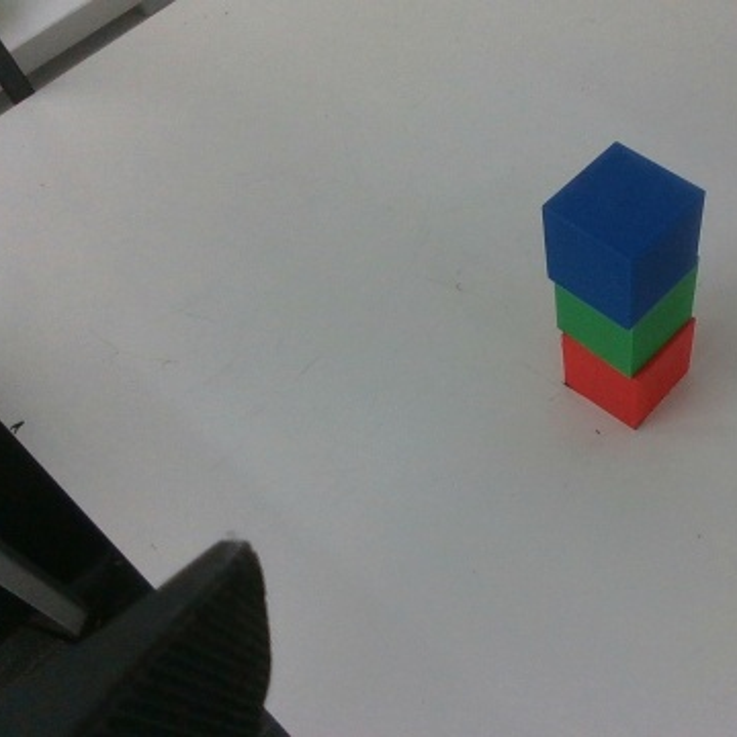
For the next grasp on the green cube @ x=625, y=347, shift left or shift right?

Right.

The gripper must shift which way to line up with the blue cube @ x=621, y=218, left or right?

Right.

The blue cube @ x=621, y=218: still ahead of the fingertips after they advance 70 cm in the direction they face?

No.

